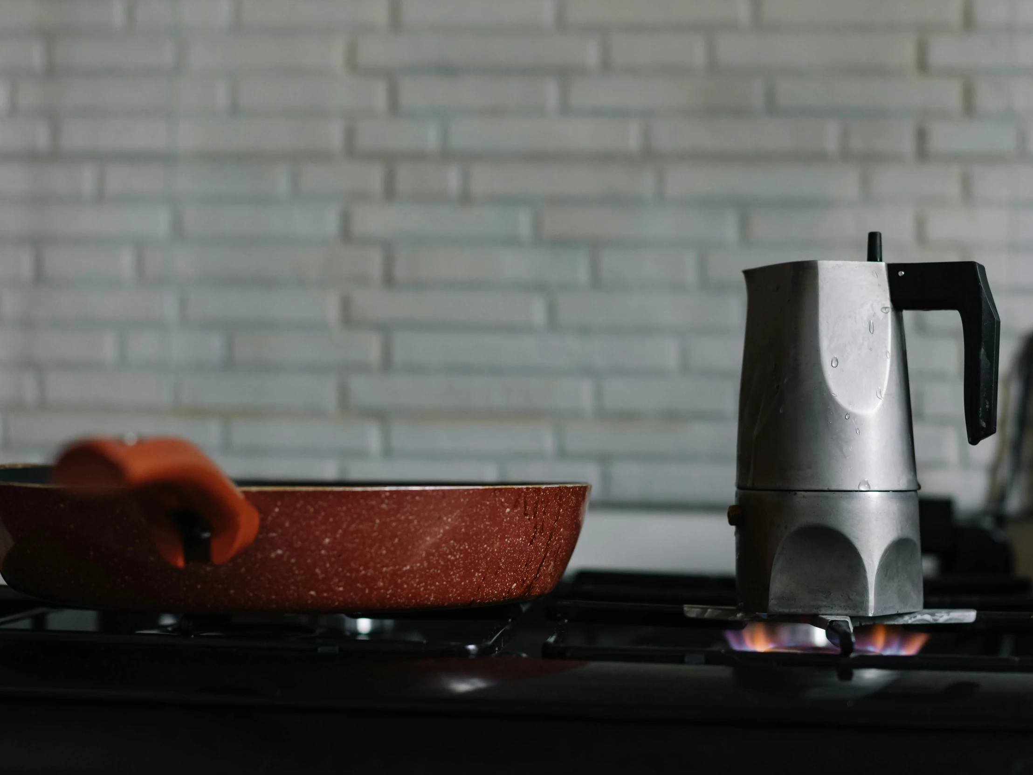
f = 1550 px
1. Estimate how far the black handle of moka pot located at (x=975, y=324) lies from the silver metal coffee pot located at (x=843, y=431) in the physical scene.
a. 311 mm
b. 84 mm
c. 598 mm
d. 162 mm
b. 84 mm
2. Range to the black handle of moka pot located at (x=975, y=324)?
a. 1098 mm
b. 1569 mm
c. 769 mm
c. 769 mm
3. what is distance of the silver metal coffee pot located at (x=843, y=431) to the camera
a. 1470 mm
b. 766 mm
b. 766 mm
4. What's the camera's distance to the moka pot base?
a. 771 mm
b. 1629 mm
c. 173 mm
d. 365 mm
a. 771 mm
